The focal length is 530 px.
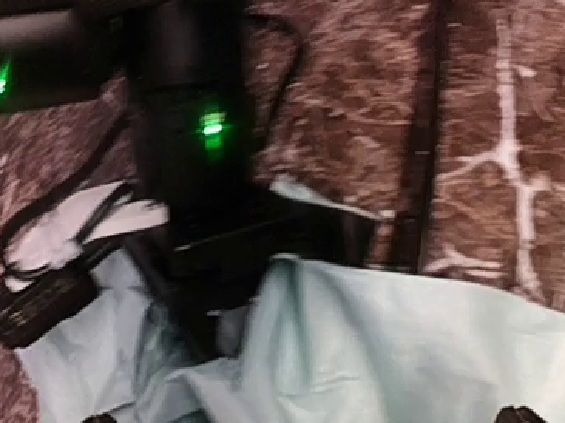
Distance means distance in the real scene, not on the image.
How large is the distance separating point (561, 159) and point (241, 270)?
0.187m

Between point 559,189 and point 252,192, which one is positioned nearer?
point 252,192

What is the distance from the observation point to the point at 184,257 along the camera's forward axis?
0.202 m

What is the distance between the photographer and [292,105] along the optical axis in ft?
1.141

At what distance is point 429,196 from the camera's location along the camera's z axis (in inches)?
11.47

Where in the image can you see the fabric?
(434, 379)

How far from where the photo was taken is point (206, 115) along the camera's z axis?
0.679 ft

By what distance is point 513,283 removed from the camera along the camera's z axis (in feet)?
0.845

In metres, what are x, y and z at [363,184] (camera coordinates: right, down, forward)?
(0.048, -0.016, 0.309)

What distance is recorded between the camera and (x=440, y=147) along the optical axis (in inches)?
11.74

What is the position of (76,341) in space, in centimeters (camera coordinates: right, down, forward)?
(-12.5, 8.1, 30.0)

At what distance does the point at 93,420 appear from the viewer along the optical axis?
91 mm

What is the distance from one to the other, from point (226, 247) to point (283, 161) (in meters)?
0.135

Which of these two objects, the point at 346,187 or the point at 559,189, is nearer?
the point at 559,189

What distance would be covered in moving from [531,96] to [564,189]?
0.062 metres

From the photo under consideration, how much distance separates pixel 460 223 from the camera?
0.279 m

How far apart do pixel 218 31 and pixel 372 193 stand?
0.146m

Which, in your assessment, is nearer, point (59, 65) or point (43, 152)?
point (59, 65)
